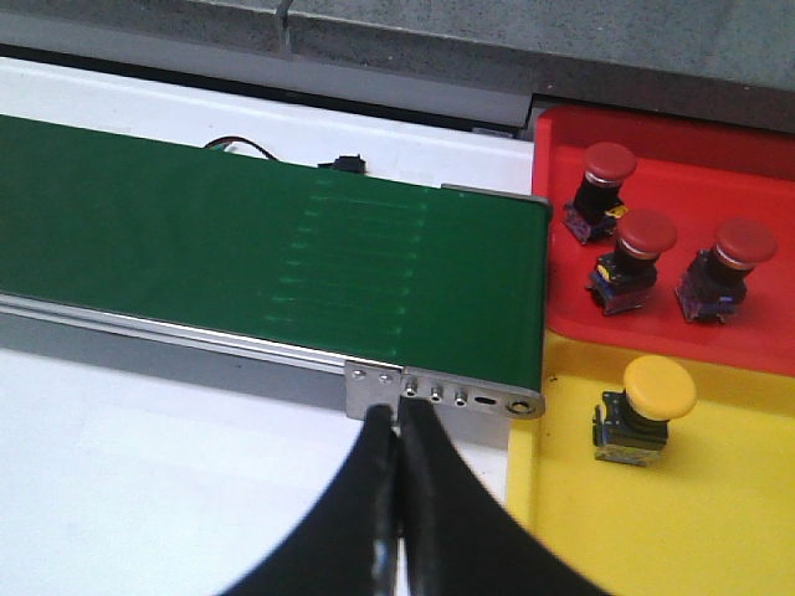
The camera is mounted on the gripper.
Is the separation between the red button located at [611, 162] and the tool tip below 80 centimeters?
Yes
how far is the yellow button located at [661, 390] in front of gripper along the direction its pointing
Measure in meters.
Around 0.192 meters
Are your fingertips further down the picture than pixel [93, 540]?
No
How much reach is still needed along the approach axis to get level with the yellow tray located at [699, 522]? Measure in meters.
Around 0.195 meters
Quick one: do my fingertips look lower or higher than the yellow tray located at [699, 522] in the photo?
Higher
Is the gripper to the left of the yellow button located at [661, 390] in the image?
Yes
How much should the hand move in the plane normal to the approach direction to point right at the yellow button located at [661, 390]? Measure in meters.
0.139 meters to the right and 0.099 meters down
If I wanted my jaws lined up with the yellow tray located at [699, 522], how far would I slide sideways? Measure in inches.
6.9 inches to the right
